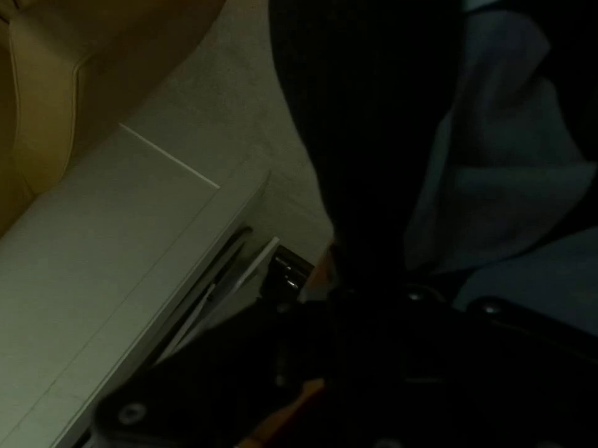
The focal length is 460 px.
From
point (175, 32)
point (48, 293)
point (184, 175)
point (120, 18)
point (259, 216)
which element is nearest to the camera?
point (120, 18)

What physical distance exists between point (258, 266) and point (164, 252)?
565mm

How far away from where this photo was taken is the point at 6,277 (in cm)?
108.2

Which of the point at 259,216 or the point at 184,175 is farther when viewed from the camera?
the point at 259,216

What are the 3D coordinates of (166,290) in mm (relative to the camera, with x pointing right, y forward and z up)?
(-369, 1246, -184)

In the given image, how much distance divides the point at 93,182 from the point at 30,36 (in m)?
0.69

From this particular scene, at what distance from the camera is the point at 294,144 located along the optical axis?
1.42 meters

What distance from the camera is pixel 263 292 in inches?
74.81

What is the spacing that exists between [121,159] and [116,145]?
52 millimetres

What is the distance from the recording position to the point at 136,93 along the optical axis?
3.315ft

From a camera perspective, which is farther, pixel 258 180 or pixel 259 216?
pixel 259 216

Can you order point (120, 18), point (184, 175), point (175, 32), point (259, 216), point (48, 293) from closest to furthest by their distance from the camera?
point (120, 18) → point (175, 32) → point (48, 293) → point (184, 175) → point (259, 216)

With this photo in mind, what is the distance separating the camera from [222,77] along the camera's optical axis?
4.427ft

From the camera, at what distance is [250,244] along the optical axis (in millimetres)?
1855

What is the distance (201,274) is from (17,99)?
0.76m

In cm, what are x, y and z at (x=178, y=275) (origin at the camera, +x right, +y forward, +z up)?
(-34.3, 127.5, -14.8)

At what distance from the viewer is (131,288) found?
1204 millimetres

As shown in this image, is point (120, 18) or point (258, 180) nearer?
point (120, 18)

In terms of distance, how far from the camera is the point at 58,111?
0.74m

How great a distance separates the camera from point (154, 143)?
4.639ft

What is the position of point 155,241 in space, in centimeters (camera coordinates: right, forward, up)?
(-41.2, 128.3, -4.9)

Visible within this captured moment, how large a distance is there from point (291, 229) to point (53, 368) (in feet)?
3.12

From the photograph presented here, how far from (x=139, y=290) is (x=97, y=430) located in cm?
121.3
